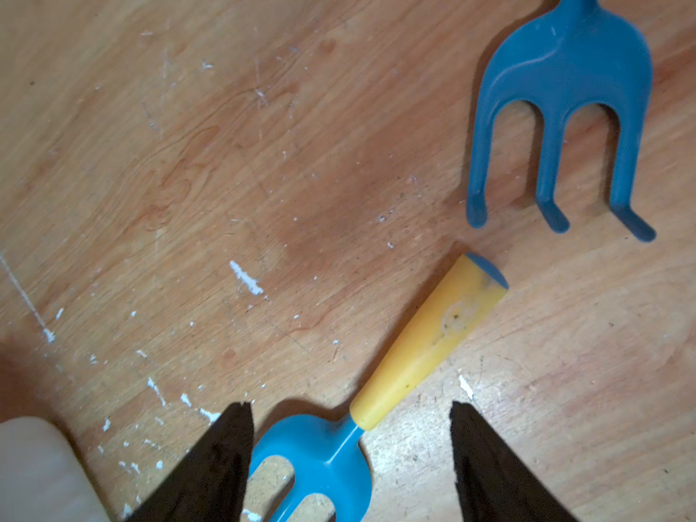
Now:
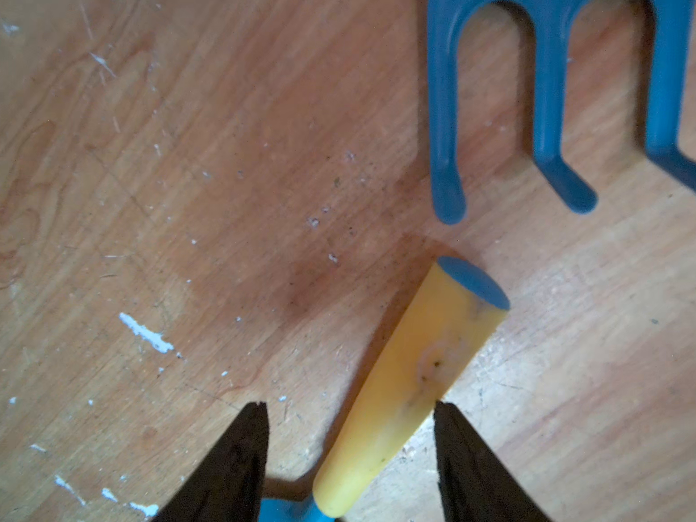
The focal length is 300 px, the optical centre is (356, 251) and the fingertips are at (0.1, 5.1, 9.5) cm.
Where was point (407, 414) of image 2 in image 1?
[430, 350]
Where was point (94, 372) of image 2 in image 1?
[200, 301]
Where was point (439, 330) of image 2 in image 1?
[460, 294]
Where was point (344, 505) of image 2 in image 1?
[373, 419]
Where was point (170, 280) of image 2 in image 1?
[272, 243]
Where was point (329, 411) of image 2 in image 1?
[368, 357]
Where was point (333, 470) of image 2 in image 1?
[369, 393]
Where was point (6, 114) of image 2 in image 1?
[188, 116]
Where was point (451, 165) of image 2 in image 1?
[481, 193]
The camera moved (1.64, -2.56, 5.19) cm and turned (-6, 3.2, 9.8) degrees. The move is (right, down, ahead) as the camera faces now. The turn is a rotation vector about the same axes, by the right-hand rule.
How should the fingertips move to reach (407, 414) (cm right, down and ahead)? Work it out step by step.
In image 1: (430, 350)
Lens distortion: small
Corrected for the turn = (430, 350) rotated by (6, -3.2, -9.8) degrees = (423, 303)
Disparity in y = 303 - 414 = -111 px
Pixels from centre = 303 - 251 = 52 px
Depth = (focal length · move down - pixels from centre · move ahead) / disparity = (300 · (-2.56) - 52 · 5.19) / (-111) = (-768 - 269.88) / (-111) = -1037.88 / (-111) = 9.4 cm
Right of the camera ≈ 1.6 cm
Down from the camera ≈ 4.7 cm
Offset = (right, down, depth) - fingertips = (1.6, 4.7, 9.4) - (0.1, 5.1, 9.5) = (1.5, -0.4, -0.1) cm
Between the fingers? yes
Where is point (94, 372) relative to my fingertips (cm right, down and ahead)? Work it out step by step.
In image 1: (200, 301)
Lens distortion: small
Corrected for the turn = (200, 301) rotated by (6, -3.2, -9.8) degrees = (189, 298)
Disparity in x = 189 - 94 = 95 px
Pixels from centre = 189 - 356 = -167 px
Depth = (focal length · move right - pixels from centre · move ahead) / disparity = (300 · 1.64 - (-167) · 5.19) / 95 = (492 - (-866.73)) / 95 = 1358.73 / 95 = 14.3 cm
Right of the camera ≈ -12.5 cm
Down from the camera ≈ 5.4 cm
Offset = (right, down, depth) - fingertips = (-12.5, 5.4, 14.3) - (0.1, 5.1, 9.5) = (-12.6, 0.3, 4.8) cm
Between the fingers? no
